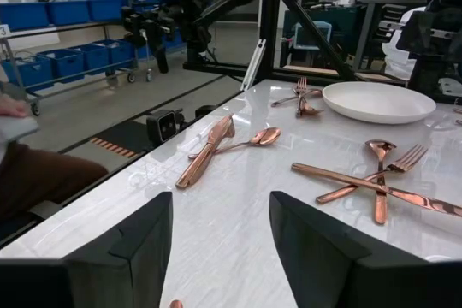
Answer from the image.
(1) What's the horizontal offset of the fork at <408, 161> from the tool tip in this view?
Solution: Right by 11.3 inches.
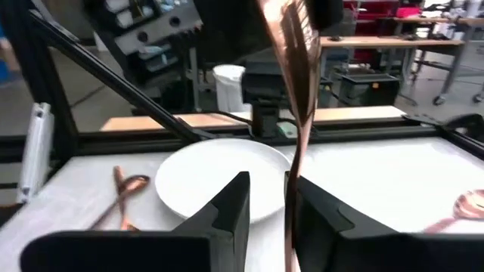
(2) What's the horizontal offset of the copper spoon at <137, 181> from the tool tip in this view?
Solution: Left by 6.6 inches.
